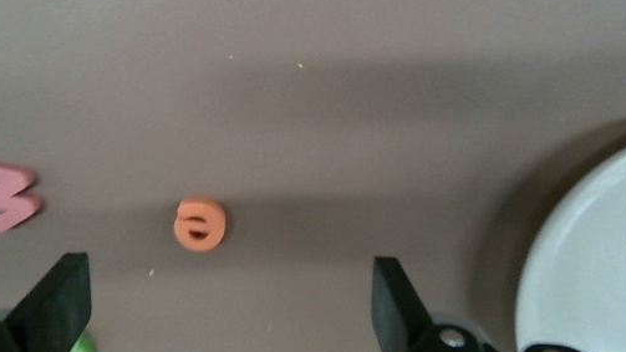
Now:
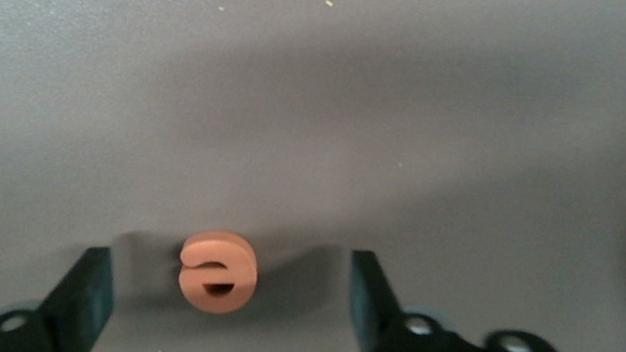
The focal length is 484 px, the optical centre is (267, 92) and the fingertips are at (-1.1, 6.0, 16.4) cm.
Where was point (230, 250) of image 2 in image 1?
[209, 211]
